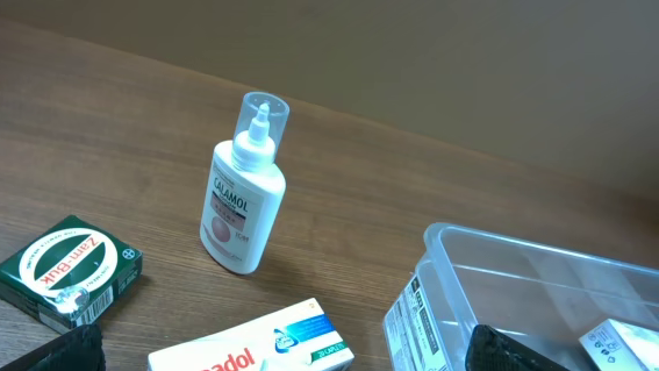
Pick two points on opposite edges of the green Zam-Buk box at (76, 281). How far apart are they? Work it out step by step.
Real size ≈ 6.5 cm
Edges: (36, 239), (103, 310)
Size in pixels = √((103 − 36)² + (310 − 239)²) = 98 px
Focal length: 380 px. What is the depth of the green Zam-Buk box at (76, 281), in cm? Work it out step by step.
Distance = focal length × real size ÷ size in pixels = 380 × 6.5 ÷ 98 = 25.2 cm
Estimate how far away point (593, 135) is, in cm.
64.2
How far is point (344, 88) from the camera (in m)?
0.60
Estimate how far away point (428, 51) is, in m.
0.56
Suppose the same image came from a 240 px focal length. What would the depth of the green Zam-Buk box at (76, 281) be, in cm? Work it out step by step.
Distance = focal length × real size ÷ size in pixels = 240 × 6.5 ÷ 98 = 15.9 cm
